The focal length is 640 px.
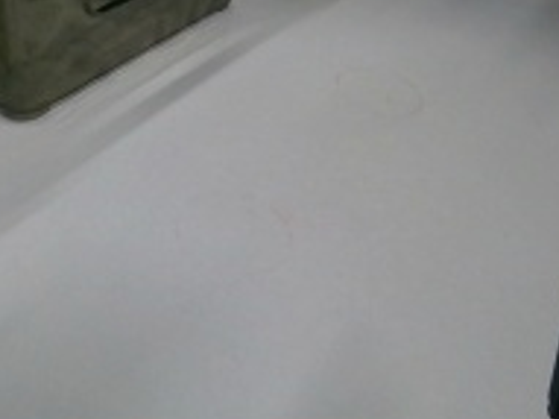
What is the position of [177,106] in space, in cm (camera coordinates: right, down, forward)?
(-4.3, -4.2, 26.1)

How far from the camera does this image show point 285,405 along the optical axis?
0.562 ft

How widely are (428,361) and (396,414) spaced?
0.023 metres

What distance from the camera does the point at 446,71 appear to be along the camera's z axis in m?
0.326

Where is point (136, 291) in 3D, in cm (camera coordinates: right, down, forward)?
(-4.3, 2.5, 18.7)

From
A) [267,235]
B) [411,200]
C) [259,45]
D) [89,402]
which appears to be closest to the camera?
[89,402]

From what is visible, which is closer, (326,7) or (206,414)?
(206,414)

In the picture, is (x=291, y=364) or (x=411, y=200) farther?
(x=411, y=200)

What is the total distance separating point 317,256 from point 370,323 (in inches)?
1.17

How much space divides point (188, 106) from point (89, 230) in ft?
0.268

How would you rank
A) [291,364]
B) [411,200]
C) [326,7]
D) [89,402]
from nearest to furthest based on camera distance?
[89,402] < [291,364] < [411,200] < [326,7]

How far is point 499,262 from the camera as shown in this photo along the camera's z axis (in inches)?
9.15

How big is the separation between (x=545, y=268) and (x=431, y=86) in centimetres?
11.1

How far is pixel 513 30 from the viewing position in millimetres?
375

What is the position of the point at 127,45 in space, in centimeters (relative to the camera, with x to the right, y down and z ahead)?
(-6.5, -6.9, 26.7)

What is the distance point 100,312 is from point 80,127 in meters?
0.089

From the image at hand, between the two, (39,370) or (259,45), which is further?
(259,45)

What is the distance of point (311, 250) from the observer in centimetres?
21.6

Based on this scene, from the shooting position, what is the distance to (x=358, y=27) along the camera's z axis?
0.343 m

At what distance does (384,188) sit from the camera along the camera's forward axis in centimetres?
24.9

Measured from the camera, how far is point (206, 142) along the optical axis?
24.8cm

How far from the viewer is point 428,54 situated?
1.102ft

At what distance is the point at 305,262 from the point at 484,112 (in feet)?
0.449
